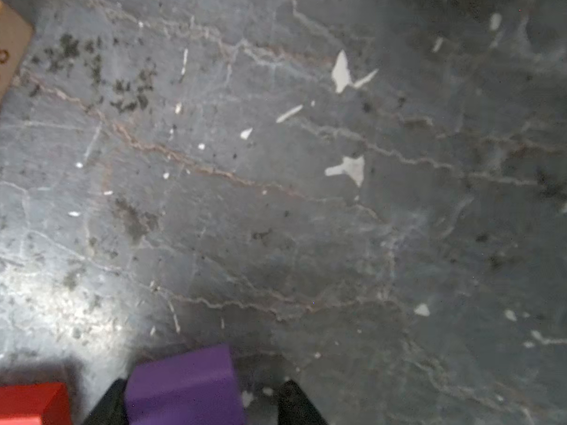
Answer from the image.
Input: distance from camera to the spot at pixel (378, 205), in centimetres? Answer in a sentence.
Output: Measured from the camera, the spot at pixel (378, 205) is 10.0 cm away.
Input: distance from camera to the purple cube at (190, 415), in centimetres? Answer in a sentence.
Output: Measured from the camera, the purple cube at (190, 415) is 7.9 cm away.
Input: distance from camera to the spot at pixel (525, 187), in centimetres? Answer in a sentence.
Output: Measured from the camera, the spot at pixel (525, 187) is 11.0 cm away.
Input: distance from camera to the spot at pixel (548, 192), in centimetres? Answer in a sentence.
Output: Measured from the camera, the spot at pixel (548, 192) is 11.2 cm away.
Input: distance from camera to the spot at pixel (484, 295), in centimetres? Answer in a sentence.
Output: Measured from the camera, the spot at pixel (484, 295) is 11.2 cm away.
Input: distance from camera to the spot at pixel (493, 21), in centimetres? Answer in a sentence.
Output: Measured from the camera, the spot at pixel (493, 21) is 10.1 cm away.
